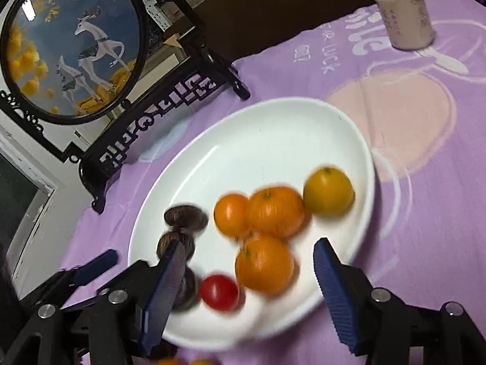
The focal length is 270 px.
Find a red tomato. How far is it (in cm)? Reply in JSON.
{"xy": [219, 291], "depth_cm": 17.7}
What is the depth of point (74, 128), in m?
1.24
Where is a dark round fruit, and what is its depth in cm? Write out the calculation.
Location: (184, 217)
Opposite edges: (183, 230), (189, 204)
Span in the image = √((189 - 183)² + (230 - 204)²) = 27 px
Real span ≈ 2.6 cm
Distance = focal length · real span / span in the image = 270 · 2.6 / 27 = 26.0 cm
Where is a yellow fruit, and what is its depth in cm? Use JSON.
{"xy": [327, 193], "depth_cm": 17.3}
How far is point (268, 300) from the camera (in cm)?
17.7
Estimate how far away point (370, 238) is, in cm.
17.1
